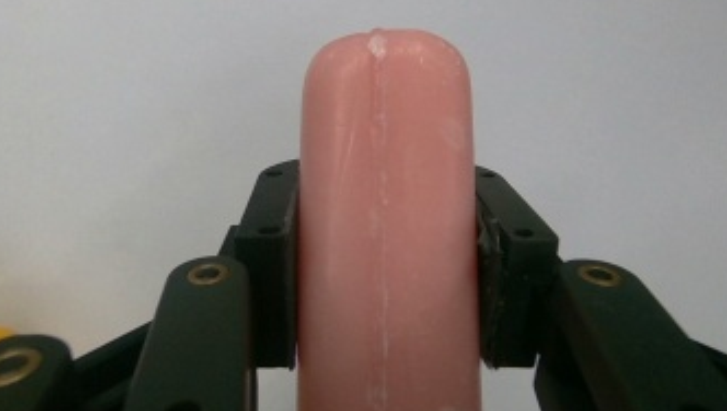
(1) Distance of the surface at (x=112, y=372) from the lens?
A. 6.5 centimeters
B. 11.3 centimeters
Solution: A.
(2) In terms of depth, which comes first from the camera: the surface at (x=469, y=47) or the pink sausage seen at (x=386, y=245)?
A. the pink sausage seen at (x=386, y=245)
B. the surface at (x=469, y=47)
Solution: A.
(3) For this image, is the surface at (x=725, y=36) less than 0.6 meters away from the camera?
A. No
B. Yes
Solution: B.
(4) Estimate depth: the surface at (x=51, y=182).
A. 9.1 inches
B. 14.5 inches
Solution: A.
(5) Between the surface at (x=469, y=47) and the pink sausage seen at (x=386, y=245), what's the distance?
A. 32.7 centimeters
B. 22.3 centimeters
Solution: B.
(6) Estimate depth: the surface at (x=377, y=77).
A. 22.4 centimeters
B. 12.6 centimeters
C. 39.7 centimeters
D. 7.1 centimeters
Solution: D.
